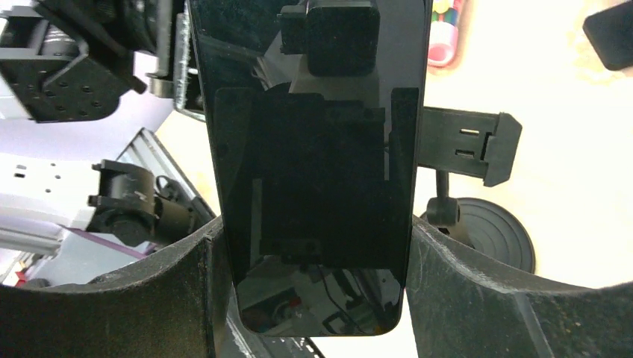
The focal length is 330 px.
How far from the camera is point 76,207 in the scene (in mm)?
345

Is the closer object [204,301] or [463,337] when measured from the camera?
[463,337]

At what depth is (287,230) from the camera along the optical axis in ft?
0.38

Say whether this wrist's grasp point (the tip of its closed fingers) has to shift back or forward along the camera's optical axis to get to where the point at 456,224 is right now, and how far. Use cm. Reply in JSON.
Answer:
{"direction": "forward", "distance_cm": 5.1}

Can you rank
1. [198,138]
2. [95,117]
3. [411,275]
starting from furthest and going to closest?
[198,138] > [95,117] > [411,275]

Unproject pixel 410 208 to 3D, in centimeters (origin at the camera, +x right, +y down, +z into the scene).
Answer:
(3.0, 0.8, 11.2)

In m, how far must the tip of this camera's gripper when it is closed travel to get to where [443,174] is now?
0.08

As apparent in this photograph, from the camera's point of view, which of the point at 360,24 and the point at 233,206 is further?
the point at 233,206

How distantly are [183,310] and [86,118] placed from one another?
23.3 centimetres

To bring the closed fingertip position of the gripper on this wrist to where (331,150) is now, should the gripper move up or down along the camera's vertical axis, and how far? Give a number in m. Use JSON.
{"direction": "up", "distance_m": 0.026}

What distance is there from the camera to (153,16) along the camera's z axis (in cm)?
18.6

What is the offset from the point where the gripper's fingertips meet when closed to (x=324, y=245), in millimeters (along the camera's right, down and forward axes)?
(2, 7, -33)

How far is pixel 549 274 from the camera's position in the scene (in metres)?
0.27

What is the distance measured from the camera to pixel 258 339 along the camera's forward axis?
0.37m

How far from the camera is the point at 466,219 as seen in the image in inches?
12.24

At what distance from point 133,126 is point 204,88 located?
66.1 cm

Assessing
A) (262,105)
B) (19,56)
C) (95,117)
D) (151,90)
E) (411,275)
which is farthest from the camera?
(95,117)

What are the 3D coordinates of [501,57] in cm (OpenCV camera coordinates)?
(20.5, -14.5, 36.6)

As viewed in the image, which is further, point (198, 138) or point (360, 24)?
point (198, 138)

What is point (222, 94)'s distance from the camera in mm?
98

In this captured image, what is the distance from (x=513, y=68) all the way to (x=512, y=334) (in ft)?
1.24

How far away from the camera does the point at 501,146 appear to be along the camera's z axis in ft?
0.41

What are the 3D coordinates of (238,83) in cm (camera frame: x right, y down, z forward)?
(-2.5, -3.0, 9.6)

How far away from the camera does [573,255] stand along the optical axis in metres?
0.27

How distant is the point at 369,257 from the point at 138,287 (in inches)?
3.01

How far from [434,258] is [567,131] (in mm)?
298

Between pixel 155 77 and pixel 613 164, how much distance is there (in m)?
0.36
